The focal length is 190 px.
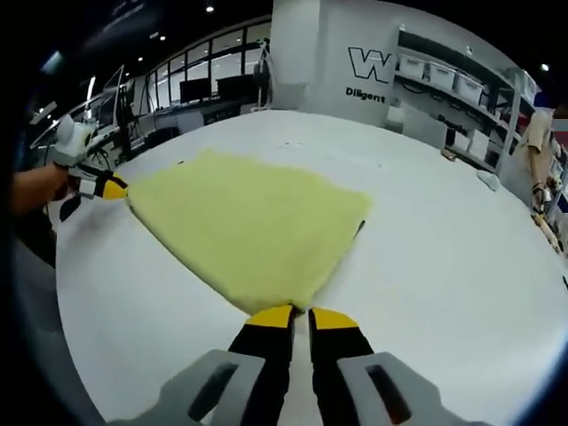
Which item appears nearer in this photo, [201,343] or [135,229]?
[201,343]

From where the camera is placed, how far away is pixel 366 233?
0.211 meters

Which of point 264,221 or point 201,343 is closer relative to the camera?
point 201,343

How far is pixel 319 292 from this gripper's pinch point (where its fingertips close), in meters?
0.027

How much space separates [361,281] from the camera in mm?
161

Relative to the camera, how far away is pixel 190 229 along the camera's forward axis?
19.9 cm

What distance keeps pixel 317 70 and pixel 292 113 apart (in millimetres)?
1641

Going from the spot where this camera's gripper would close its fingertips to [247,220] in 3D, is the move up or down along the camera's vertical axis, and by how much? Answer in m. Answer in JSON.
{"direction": "up", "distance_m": 0.058}

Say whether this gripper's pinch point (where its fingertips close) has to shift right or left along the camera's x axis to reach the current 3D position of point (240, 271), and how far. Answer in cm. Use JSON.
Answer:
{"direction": "left", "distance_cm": 6.1}

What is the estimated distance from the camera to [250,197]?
24.7 centimetres

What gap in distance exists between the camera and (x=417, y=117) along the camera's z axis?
121.7 cm

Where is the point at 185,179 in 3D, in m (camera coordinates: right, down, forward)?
(-0.192, -0.076, 0.285)

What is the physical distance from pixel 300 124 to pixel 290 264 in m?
0.636

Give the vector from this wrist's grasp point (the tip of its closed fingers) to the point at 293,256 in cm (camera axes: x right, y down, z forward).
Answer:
(-1.2, -2.3, 4.7)

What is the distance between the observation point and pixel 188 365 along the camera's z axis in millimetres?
94

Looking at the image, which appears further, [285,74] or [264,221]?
[285,74]

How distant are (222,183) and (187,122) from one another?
2198mm

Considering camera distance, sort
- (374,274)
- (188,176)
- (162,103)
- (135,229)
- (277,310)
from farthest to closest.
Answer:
(162,103)
(188,176)
(135,229)
(374,274)
(277,310)

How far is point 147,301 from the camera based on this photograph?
12.7 centimetres

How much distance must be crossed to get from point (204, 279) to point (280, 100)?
2.438 metres

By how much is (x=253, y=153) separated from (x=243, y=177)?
0.129m

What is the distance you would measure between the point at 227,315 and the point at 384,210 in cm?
23.6

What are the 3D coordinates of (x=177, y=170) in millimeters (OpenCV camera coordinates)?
(-236, -105, 313)

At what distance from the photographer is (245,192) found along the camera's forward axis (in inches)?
10.11

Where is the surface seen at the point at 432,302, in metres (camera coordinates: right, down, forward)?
(0.139, 0.080, 0.138)

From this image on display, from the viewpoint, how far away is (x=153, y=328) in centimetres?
10.9

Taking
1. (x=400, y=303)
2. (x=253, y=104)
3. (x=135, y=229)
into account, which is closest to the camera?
(x=400, y=303)
